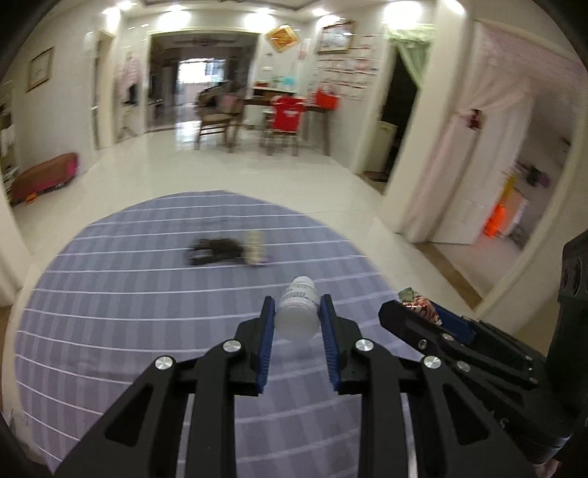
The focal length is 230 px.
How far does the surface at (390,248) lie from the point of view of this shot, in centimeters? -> 161.2
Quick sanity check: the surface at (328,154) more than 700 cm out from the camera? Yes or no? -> No
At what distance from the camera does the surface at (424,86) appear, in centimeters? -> 117.7
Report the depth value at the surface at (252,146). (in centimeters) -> 290.8
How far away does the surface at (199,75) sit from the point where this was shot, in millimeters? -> 3359
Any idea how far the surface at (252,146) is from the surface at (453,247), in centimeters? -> 278.4
